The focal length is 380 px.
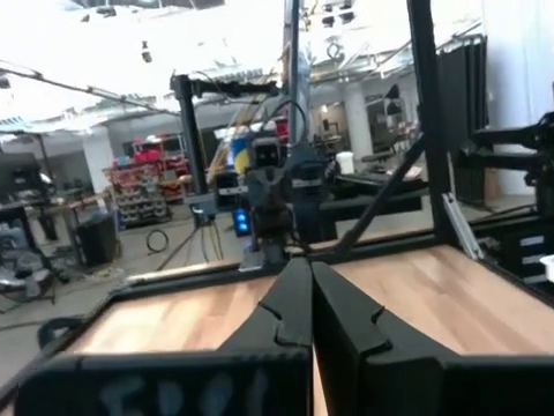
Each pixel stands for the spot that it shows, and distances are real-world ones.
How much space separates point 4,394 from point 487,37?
3.756 m

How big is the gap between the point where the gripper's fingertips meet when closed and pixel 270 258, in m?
0.641

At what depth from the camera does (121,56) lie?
4.370 meters

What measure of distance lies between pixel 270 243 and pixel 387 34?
13.303ft

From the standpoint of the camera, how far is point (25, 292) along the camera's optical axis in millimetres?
3878

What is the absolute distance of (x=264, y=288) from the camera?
64.6 centimetres

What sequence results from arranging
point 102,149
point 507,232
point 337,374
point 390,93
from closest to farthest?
point 337,374, point 507,232, point 390,93, point 102,149

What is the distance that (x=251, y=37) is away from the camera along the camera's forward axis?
14.261 feet

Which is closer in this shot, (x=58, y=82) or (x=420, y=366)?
(x=420, y=366)

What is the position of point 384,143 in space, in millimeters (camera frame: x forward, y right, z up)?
(3986, 1152, 682)

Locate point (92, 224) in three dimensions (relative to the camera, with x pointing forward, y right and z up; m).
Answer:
(4.325, -2.130, -0.195)

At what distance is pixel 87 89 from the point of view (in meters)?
4.416

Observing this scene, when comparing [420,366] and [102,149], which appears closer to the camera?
[420,366]

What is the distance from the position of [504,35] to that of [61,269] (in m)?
4.913

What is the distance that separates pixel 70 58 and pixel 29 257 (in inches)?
89.28

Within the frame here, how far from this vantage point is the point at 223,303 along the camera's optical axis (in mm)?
627

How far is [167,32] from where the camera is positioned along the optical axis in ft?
14.167

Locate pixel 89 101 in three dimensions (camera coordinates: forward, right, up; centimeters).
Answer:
(459.4, -230.3, 131.0)

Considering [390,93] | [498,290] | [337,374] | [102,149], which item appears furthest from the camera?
[102,149]

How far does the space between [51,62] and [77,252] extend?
2160mm

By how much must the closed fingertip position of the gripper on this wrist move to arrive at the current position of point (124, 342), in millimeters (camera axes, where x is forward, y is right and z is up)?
(465, -247, -188)

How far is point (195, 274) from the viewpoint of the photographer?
788mm

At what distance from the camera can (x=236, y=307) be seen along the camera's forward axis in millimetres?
600

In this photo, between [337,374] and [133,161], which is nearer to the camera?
[337,374]

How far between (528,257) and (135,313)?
2.576 ft

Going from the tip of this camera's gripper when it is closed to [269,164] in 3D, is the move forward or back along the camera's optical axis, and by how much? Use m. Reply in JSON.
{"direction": "forward", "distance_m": 0.516}

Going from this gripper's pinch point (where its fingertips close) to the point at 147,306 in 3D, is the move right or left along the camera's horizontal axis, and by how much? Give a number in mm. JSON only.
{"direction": "left", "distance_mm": 251}
